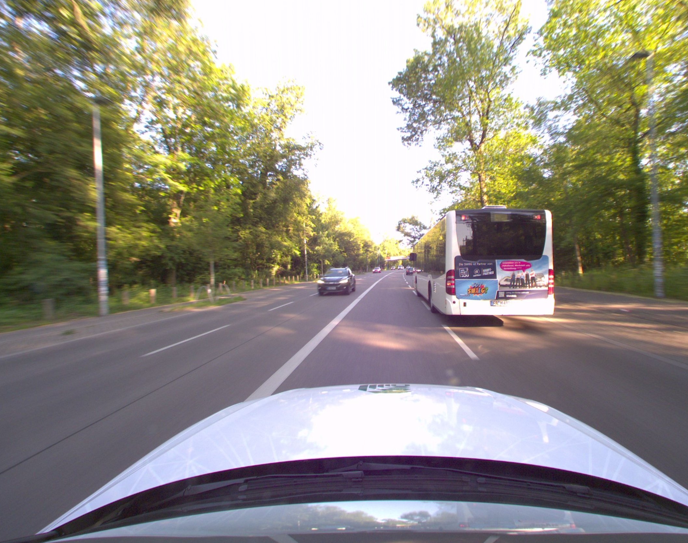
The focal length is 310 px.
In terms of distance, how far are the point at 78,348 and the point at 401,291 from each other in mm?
15932

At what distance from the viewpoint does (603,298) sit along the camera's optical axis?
1114 centimetres

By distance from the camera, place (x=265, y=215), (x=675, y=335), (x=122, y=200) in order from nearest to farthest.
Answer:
(x=675, y=335)
(x=122, y=200)
(x=265, y=215)

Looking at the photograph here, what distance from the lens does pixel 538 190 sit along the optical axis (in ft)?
64.0

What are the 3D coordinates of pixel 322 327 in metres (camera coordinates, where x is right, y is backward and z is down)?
(-0.50, -8.56, 1.47)

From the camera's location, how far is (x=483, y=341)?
247 inches

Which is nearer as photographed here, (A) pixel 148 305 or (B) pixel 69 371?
(B) pixel 69 371

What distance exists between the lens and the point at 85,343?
833 cm

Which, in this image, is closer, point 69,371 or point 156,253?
point 69,371

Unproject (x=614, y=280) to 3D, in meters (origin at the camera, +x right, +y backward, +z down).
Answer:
(11.80, -12.41, 0.40)

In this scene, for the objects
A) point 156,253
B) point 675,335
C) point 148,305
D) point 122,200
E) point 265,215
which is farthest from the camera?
point 265,215

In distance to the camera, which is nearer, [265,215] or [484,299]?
[484,299]

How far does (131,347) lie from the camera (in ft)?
24.7

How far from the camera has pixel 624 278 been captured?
1190 centimetres

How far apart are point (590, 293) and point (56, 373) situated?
17.1m

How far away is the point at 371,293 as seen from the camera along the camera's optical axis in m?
19.1

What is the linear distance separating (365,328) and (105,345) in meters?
5.89

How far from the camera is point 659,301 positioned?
9412 mm

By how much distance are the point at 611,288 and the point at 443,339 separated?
11356mm

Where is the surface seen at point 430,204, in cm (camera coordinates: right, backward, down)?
(932, -3229, -701)

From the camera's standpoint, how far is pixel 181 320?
11.4 m

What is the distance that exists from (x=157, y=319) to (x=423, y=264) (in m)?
10.1

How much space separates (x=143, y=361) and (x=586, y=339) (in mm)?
8590
